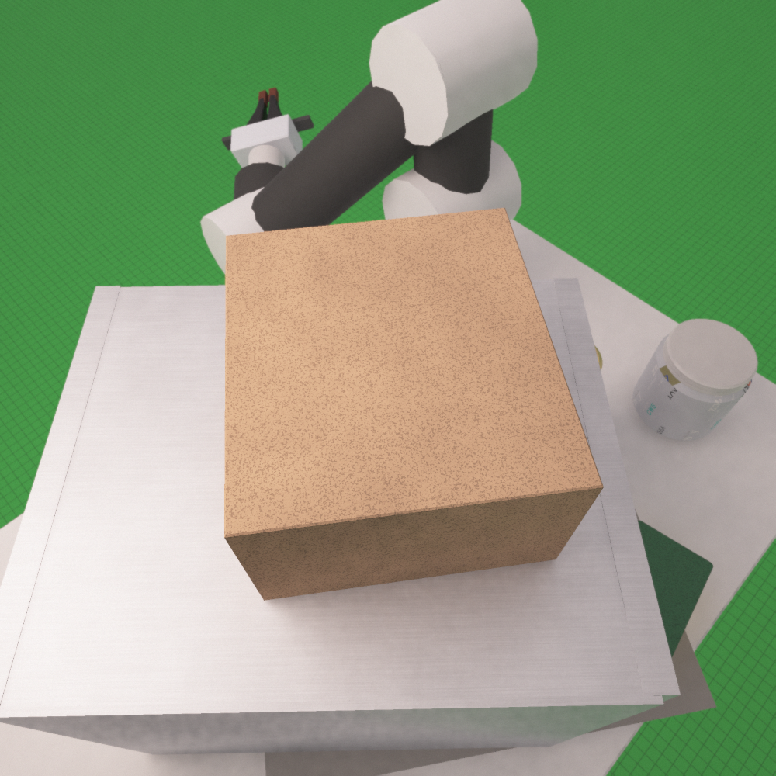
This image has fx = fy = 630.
In this picture, how far from the camera is the surface at 232,455, in inches? Tell me briefly.
10.1 inches, roughly.
Need depth of the jar located at 694,379 from the camera. Report lengths in inches. Tell me briefly.
The depth is 22.4 inches.
the depth at the box located at 393,406, in inches? Tell me briefly.
The box located at 393,406 sits about 10.6 inches away.
In this picture, how far from the camera is the surface at 685,574, in inches? Tell me briefly.
Depth: 20.9 inches.
Tell me the distance between the camera and the surface at 393,491. Report lengths in inches. Tell me briefly.
Somewhere near 9.7 inches.
Give the depth of the surface at 576,579 relative to the camera. Report lengths in inches. Tell me briefly.
It's 12.5 inches away.
